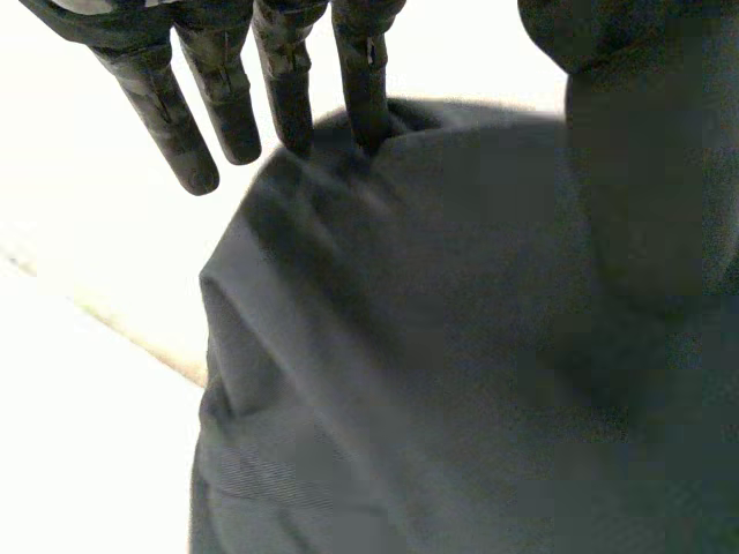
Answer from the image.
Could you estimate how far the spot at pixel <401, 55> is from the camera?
approximately 503 millimeters

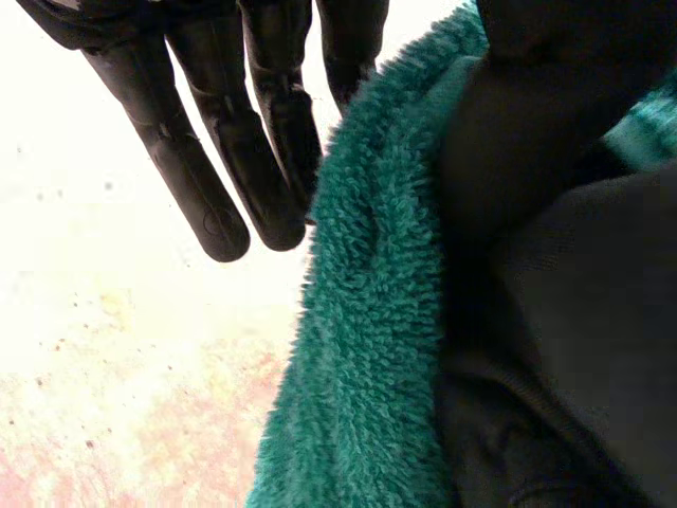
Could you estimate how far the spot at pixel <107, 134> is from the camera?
approximately 579 millimeters

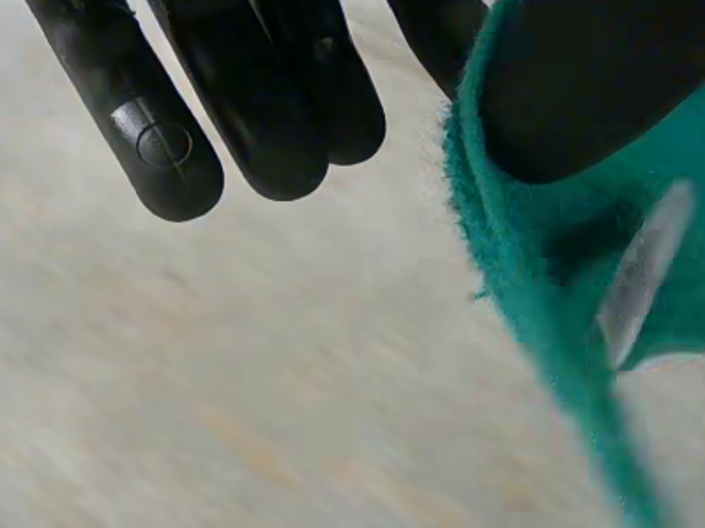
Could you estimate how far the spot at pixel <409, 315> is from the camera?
approximately 548 millimeters

